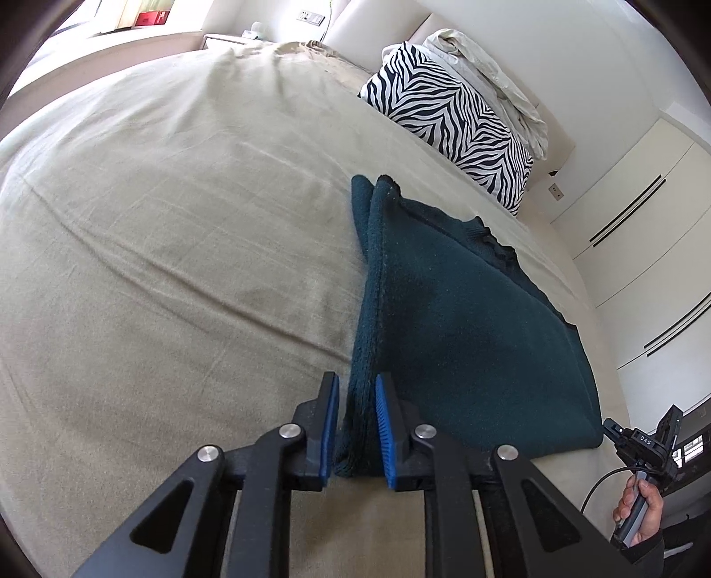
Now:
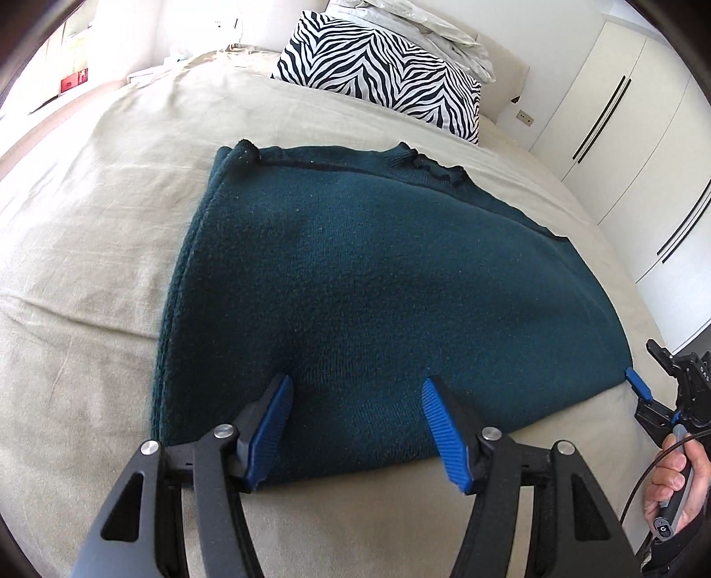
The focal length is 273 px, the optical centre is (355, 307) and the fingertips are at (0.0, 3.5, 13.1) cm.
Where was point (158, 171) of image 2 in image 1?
[302, 176]
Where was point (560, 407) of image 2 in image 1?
[549, 453]
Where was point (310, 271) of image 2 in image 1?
[445, 324]
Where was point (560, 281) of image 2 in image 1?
[567, 360]
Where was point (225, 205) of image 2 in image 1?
[393, 251]
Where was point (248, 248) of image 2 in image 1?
[412, 297]
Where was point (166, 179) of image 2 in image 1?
[313, 189]
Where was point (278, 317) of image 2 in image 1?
[429, 354]
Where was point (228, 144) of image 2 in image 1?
[356, 170]
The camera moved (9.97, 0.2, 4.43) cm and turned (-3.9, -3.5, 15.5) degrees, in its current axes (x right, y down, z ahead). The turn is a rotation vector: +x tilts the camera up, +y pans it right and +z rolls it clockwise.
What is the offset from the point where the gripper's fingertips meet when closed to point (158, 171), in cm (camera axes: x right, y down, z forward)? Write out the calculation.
In image 1: (302, 176)
Lens distortion: too large to triangulate
Estimated depth ~ 16.3 cm
Right of the camera ~ -16.6 cm
Down from the camera ~ -11.5 cm
From the fingertips = (right, down, depth) - fingertips = (-16.6, -11.5, 16.3) - (0.0, 3.5, 13.1) = (-16.6, -15.0, 3.2) cm
Would the fingertips close on that exact spot? no
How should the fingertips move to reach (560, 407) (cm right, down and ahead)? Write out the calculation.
In image 1: (549, 453)
Lens distortion: too large to triangulate
Estimated depth ~ 15.7 cm
Right of the camera ~ 15.9 cm
Down from the camera ~ 7.7 cm
From the fingertips = (right, down, depth) - fingertips = (15.9, 7.7, 15.7) - (0.0, 3.5, 13.1) = (15.9, 4.2, 2.6) cm
Would the fingertips close on that exact spot? no
